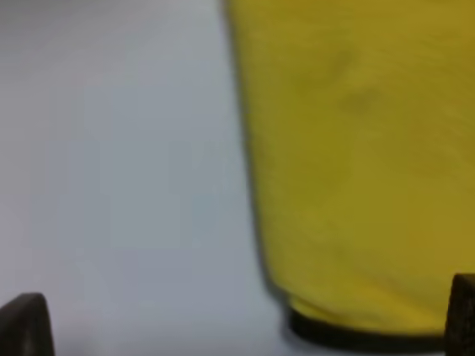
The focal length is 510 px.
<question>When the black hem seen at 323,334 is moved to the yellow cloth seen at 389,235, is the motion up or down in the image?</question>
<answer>up</answer>
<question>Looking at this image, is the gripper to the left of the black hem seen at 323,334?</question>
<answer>yes</answer>
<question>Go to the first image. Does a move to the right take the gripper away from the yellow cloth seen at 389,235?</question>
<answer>no</answer>
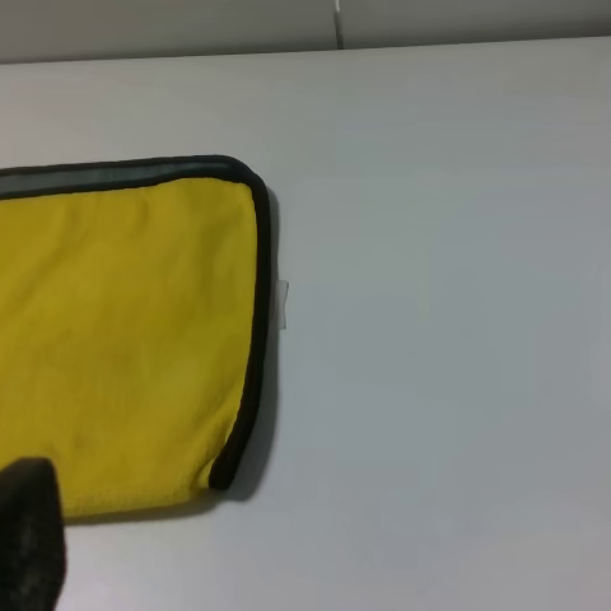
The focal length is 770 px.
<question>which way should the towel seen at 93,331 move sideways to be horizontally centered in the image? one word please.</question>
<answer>right</answer>
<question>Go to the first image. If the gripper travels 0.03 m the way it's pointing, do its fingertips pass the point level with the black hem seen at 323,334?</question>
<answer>no</answer>
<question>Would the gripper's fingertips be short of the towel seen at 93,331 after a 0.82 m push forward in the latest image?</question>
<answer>no</answer>
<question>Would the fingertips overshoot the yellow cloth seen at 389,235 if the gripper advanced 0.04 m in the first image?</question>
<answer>no</answer>
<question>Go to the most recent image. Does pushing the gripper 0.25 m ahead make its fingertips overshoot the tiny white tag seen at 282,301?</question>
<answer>no</answer>
